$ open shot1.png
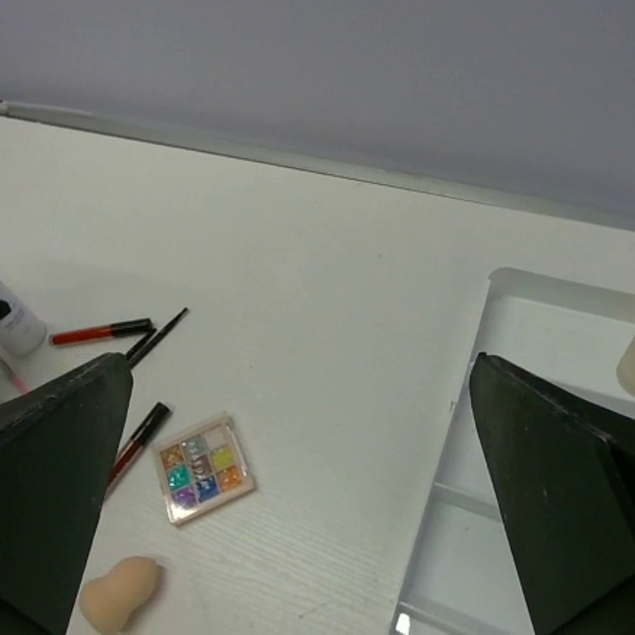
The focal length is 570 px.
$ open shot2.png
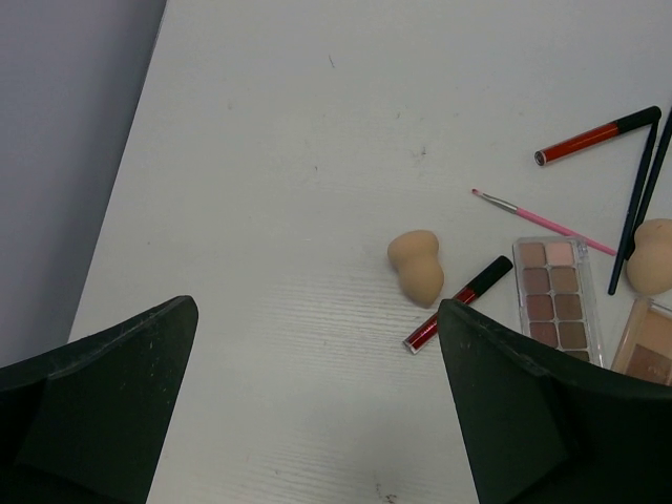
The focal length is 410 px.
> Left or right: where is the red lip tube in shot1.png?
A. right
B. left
B
